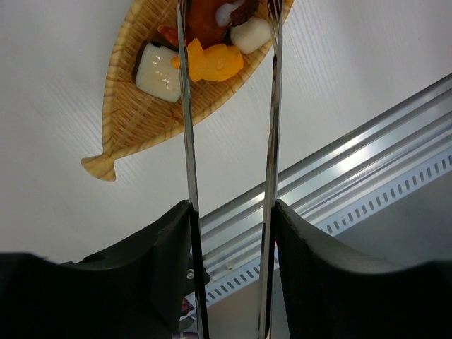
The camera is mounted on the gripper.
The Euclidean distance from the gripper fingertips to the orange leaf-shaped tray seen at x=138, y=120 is 152mm.
